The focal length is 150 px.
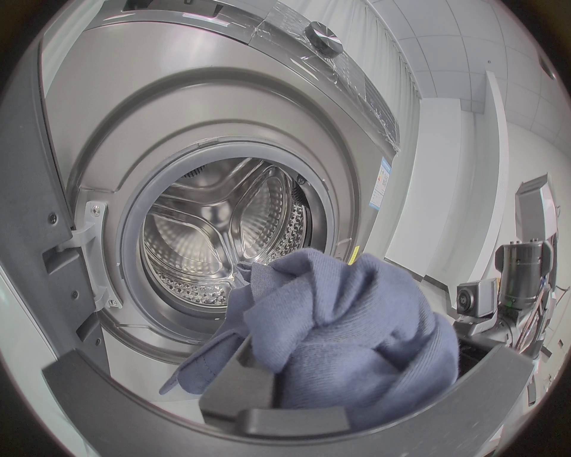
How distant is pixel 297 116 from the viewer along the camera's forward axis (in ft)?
0.539

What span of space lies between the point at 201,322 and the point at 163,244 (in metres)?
0.273

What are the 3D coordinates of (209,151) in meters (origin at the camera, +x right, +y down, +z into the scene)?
(-0.071, -0.071, 0.126)

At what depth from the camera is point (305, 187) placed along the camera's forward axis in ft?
0.769

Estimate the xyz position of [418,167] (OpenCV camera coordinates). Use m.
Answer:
(1.994, -0.910, 1.758)

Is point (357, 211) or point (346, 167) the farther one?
point (357, 211)

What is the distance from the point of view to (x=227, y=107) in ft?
0.406

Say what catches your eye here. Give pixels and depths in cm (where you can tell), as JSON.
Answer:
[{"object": "steel drum", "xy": [220, 232], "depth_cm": 44.7}, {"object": "garment", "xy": [350, 333]}]

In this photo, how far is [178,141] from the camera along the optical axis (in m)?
0.111

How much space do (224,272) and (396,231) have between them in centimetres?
245.0

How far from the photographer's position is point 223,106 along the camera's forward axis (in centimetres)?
12.2

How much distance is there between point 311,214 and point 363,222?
4.88 inches

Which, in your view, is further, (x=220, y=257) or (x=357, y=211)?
(x=220, y=257)

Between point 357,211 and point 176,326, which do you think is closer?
point 176,326

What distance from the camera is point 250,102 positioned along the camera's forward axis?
5.20 inches

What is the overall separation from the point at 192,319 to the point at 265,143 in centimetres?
29.7

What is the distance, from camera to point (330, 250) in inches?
11.16

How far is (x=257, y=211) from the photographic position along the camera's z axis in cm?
51.4
